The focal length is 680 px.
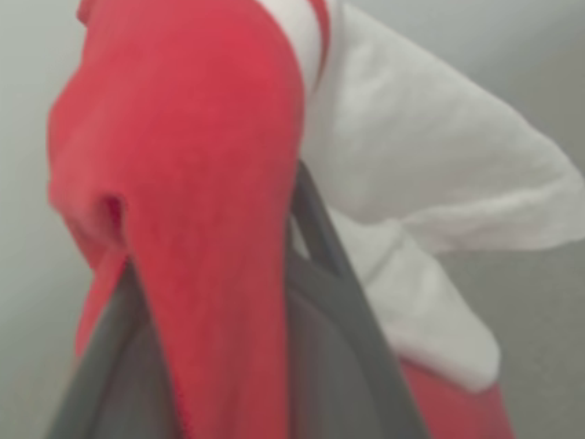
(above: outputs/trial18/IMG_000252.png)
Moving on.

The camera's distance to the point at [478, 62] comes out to 62 cm.
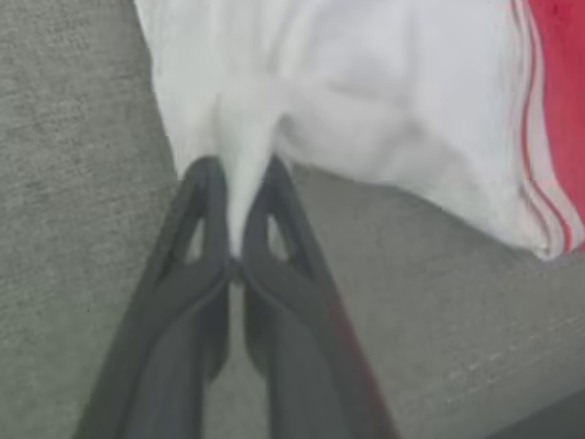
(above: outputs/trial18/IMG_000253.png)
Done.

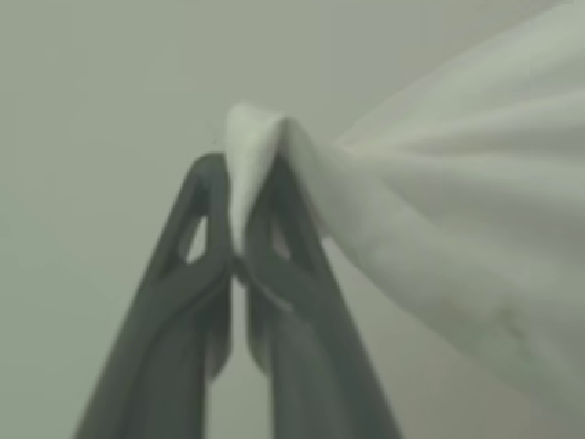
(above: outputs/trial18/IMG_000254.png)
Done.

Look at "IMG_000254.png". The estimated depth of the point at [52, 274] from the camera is 34 cm.
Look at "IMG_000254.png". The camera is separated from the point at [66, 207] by 33 cm.
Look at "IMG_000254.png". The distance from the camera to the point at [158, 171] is 31 cm.
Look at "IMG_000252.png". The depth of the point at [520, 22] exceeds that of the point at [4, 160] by 12 cm.
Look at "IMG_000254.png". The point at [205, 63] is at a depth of 29 cm.
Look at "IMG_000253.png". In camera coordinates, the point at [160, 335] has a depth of 7 cm.
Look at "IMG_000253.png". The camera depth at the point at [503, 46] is 16 cm.
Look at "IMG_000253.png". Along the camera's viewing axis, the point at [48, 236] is 14 cm out.
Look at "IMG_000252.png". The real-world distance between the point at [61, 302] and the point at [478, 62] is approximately 43 cm.
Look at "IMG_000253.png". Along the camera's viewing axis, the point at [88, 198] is 14 cm out.
